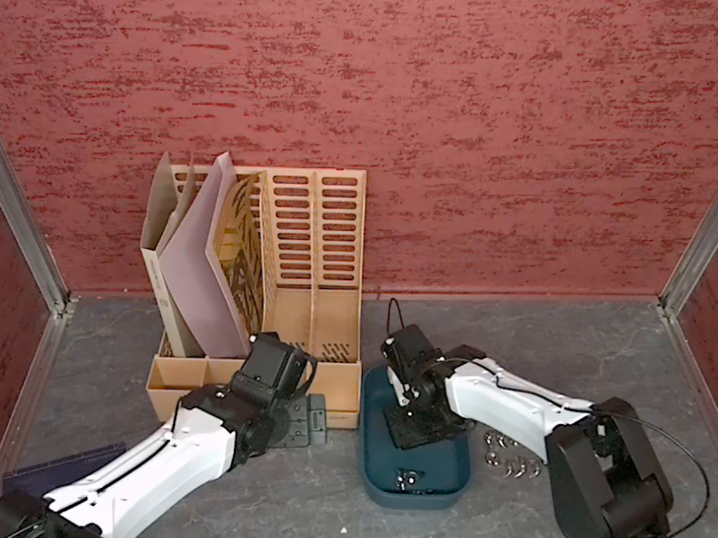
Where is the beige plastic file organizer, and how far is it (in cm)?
(289, 245), 117.4 cm
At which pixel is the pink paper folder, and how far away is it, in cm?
(210, 310), 102.4 cm
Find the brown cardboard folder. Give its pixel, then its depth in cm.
(166, 198), 98.5 cm
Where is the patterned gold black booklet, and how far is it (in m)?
(240, 250), 1.029 m
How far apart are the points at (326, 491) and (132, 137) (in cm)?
62.9
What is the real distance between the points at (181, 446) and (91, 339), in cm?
68.4
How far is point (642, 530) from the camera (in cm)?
60.6
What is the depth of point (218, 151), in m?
1.013
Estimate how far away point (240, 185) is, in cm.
100.0
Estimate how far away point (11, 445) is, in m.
1.080
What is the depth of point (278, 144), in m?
1.016
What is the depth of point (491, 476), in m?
0.997
